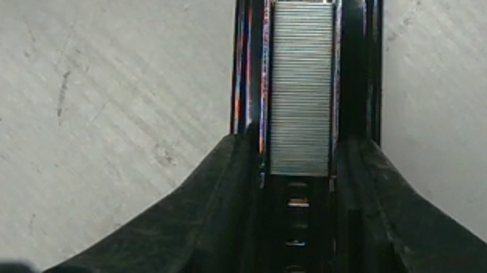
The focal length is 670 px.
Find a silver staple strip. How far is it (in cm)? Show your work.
Position in the image: (303, 19)
Endpoints: (298, 174), (303, 1)
Size in the image = √((303 − 298)² + (174 − 1)²) = 173 px
Physical size ≈ 3.6 cm
Depth = focal length × physical size / size in the image = 670 × 3.6 / 173 = 13.9 cm
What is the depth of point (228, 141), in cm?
13.9
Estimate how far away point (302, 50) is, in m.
0.141
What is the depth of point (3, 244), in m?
0.167
